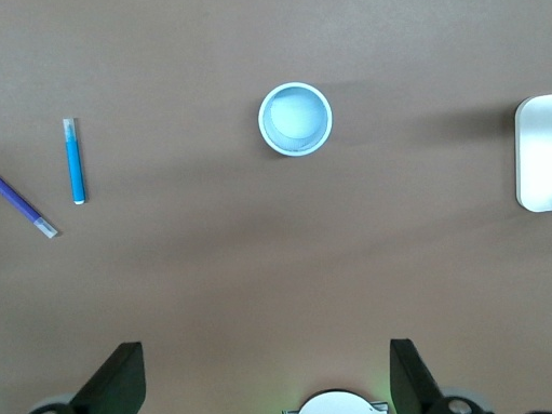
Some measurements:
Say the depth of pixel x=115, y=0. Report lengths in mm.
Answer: Approx. 578 mm
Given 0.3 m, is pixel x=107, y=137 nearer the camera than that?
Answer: Nope
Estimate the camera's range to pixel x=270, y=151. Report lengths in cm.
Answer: Approx. 62.1 cm
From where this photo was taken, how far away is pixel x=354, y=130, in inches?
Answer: Approx. 23.6 in
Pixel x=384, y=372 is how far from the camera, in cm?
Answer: Approx. 71.7 cm
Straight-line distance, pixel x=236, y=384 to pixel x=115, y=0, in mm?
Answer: Approx. 643 mm
